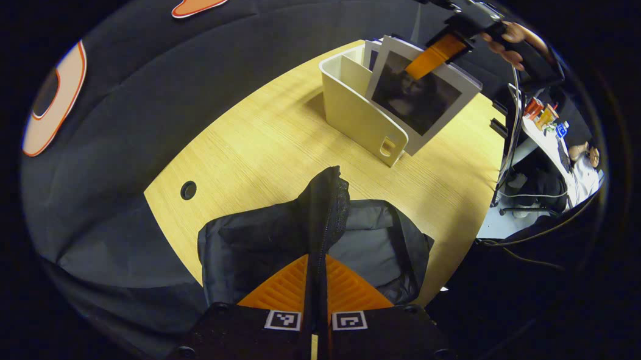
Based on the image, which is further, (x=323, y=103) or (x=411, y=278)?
(x=323, y=103)

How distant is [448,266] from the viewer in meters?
0.35

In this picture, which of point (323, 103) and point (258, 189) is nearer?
point (258, 189)

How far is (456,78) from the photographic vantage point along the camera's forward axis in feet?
0.57

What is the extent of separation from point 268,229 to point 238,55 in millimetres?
489

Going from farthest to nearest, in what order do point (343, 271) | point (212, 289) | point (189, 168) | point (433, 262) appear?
point (189, 168)
point (433, 262)
point (212, 289)
point (343, 271)

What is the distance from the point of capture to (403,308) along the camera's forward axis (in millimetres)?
65

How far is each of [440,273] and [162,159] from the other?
81.2cm

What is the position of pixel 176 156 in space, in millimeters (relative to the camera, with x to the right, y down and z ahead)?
(-440, -83, 475)

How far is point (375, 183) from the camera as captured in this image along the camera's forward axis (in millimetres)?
431

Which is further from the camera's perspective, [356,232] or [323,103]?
[323,103]

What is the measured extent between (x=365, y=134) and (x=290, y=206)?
23.9 cm

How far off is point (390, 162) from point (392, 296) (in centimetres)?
32.7

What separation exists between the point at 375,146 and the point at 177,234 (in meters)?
0.56

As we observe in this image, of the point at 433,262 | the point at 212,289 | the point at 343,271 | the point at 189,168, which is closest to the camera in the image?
the point at 343,271

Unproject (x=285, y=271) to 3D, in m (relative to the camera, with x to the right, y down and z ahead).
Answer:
(-0.022, 0.069, 0.114)

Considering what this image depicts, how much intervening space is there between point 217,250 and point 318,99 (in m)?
0.52

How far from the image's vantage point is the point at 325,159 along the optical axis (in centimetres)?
45.9

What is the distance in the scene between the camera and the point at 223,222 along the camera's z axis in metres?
0.34

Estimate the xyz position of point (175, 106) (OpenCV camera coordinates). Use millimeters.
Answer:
(-355, -210, 353)

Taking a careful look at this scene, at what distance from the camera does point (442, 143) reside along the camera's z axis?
472mm

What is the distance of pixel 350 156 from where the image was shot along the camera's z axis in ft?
1.51

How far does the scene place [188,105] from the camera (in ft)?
1.26
